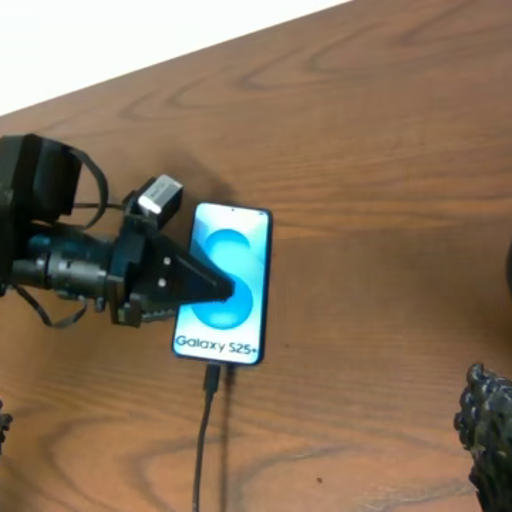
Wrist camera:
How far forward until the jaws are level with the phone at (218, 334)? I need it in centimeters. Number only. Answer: 26.0
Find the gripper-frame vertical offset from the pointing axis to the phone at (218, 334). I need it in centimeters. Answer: down by 15.7
